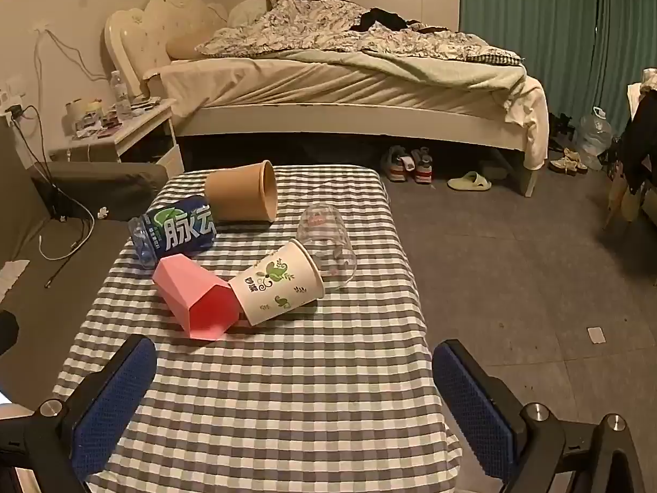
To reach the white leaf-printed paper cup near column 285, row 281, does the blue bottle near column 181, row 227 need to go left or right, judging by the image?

Right

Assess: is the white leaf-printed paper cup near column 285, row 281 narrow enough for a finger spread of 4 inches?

Yep

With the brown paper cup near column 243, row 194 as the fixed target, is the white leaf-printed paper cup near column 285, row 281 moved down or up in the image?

Up

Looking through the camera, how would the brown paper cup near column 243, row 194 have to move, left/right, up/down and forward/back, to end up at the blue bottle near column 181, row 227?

2.9 inches left, 1.8 inches down and 1.3 inches back

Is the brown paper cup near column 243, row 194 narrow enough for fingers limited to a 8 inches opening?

Yep

